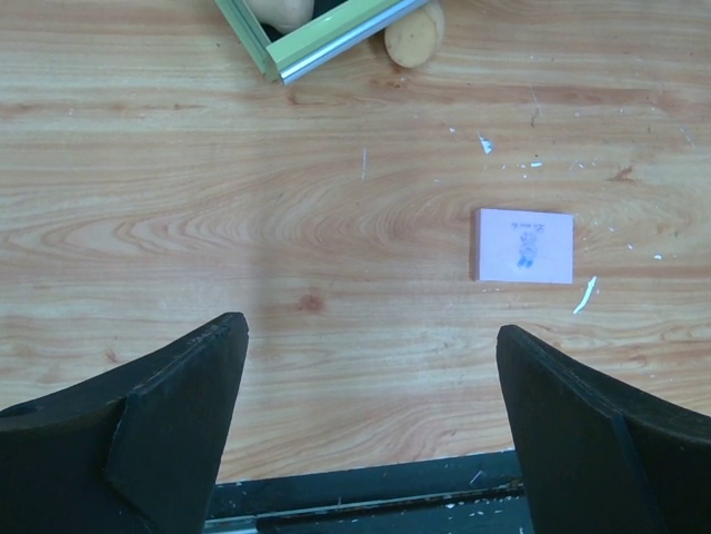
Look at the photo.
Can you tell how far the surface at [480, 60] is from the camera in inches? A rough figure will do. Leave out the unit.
14
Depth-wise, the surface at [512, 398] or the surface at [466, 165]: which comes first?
surface at [512, 398]
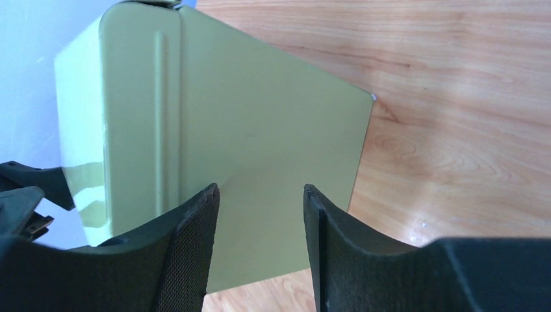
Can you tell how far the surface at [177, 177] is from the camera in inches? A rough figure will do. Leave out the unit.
5
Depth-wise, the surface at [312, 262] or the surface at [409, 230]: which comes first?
surface at [312, 262]
